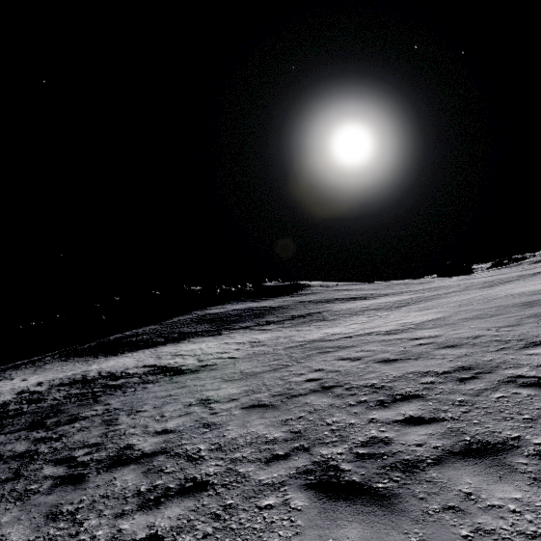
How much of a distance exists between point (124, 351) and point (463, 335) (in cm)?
3397

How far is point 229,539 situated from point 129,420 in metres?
7.38

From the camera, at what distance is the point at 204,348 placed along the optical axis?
24443mm

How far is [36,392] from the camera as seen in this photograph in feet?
63.9

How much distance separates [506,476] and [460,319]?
38.0ft

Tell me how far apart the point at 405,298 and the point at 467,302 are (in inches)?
664

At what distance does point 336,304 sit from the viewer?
4463 cm

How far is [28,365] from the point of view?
3545 centimetres

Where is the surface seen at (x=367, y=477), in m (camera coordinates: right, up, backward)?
(1.21, -2.61, -3.81)

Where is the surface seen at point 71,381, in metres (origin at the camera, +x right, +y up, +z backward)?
(-13.69, -7.75, -20.92)

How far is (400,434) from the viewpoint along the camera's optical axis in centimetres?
464

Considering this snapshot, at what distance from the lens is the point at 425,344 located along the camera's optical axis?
32.7 ft

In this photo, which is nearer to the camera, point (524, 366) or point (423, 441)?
point (423, 441)

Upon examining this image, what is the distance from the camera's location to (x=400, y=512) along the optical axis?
3132 millimetres

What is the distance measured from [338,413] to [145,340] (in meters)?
36.9

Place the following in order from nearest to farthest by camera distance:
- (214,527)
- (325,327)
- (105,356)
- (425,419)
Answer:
1. (214,527)
2. (425,419)
3. (325,327)
4. (105,356)

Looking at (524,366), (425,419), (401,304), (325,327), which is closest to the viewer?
(425,419)

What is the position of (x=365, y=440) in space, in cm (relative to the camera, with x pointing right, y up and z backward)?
(146, -265, -472)

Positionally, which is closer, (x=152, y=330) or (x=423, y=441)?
(x=423, y=441)

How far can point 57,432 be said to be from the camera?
10269 mm

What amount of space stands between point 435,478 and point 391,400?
253 centimetres

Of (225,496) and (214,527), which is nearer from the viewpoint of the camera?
(214,527)

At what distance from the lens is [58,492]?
5.77 meters
